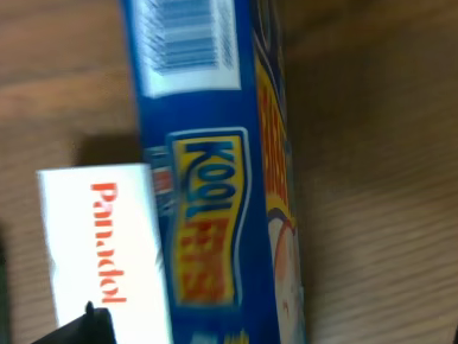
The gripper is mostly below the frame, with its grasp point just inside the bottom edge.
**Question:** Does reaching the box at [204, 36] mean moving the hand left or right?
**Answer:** left

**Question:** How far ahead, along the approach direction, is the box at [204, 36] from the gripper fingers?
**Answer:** 0.2 inches

